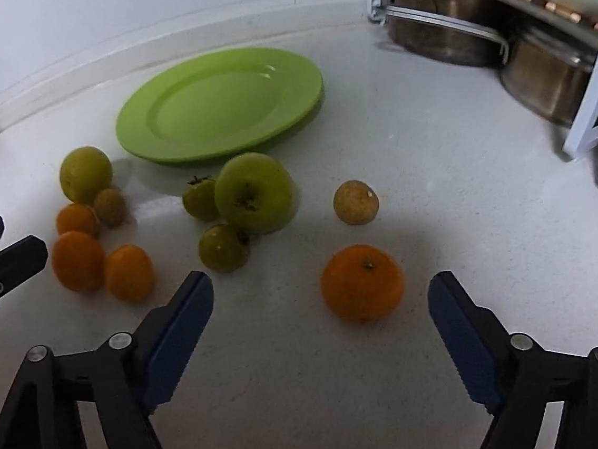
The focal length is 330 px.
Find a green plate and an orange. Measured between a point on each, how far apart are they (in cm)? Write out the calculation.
Green plate: pixel (221, 102), depth ≈ 32.2 cm
Orange: pixel (361, 278), depth ≈ 14.8 cm
Offset in the image plane ≈ 17.9 cm
Depth offset = 32.2 − 14.8 = 17.4 cm
Straight-line distance = √(offset in the image plane² + depth offset²) = √(17.9² + 17.4²) = 25.0 cm
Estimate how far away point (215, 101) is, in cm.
32.6
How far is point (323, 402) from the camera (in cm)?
13.3
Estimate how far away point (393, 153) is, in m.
0.26
